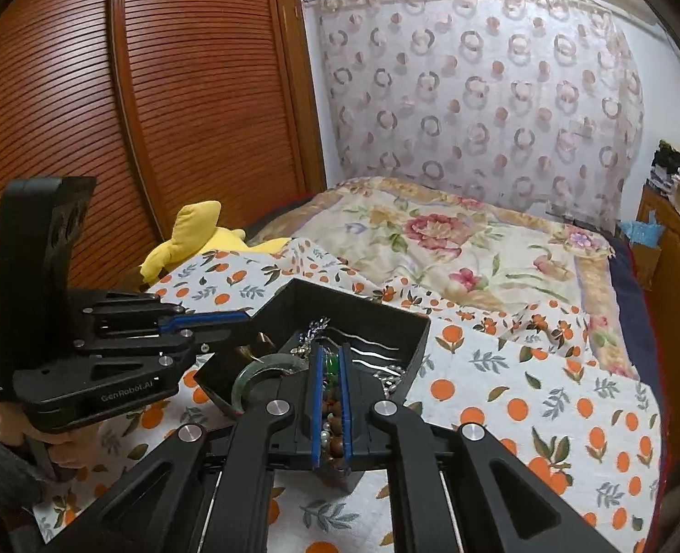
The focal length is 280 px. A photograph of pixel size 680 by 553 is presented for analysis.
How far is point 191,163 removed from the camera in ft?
2.567

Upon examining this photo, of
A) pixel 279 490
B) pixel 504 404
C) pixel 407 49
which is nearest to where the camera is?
pixel 279 490

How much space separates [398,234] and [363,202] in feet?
0.862

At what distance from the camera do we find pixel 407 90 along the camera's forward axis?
1589 millimetres

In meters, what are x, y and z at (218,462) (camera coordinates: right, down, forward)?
(-0.033, 0.052, 0.060)

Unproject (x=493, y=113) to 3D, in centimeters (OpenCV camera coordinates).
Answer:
(98.6, -103.6, 138.2)

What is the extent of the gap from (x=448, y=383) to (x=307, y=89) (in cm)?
213.6

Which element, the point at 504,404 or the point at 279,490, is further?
the point at 504,404

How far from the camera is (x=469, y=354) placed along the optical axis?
9.13 inches

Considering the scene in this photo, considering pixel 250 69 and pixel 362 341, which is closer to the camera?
pixel 362 341

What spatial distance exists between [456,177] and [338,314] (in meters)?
1.883

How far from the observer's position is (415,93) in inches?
61.98

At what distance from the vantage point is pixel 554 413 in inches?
6.48

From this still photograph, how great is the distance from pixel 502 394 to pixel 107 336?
292 millimetres

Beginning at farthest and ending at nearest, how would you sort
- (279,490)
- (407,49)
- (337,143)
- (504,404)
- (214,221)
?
(337,143)
(407,49)
(214,221)
(504,404)
(279,490)

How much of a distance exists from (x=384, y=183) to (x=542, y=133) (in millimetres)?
1160

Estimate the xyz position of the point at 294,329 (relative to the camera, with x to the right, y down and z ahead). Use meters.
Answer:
(-0.044, 0.052, 0.271)

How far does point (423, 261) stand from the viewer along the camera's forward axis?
82.7 cm

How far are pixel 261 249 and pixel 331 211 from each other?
1.554 feet

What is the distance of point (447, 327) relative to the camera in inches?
10.30

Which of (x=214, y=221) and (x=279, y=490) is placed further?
(x=214, y=221)

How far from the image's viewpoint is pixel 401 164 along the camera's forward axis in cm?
194.6

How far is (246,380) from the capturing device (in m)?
0.218
